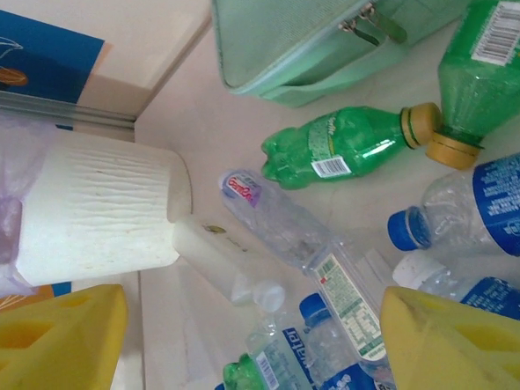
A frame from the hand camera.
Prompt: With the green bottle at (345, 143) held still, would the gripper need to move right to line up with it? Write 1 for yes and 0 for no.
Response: 1

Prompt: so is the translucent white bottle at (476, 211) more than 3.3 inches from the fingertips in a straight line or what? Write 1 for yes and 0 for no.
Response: 1

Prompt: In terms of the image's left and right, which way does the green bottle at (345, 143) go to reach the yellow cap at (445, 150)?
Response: right

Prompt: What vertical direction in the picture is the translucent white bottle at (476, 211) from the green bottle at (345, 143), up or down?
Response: down

